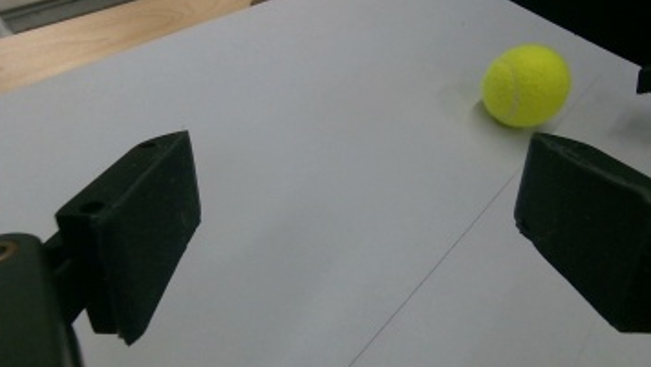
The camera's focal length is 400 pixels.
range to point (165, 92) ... 310mm
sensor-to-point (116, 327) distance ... 73mm
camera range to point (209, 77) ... 328mm
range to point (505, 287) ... 245mm
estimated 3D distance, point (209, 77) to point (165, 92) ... 37mm
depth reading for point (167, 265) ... 86mm
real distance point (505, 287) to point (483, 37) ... 308mm
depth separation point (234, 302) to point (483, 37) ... 227mm
